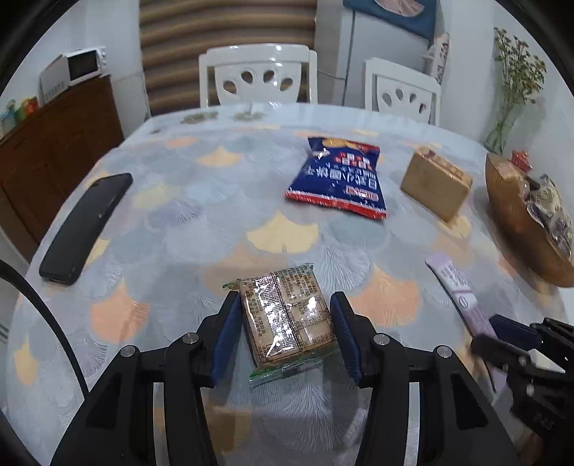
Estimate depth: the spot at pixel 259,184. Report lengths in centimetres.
About 19.7 centimetres.
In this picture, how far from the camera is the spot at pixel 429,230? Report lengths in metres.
About 0.170 metres.
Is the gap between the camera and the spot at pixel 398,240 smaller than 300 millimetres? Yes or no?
Yes.
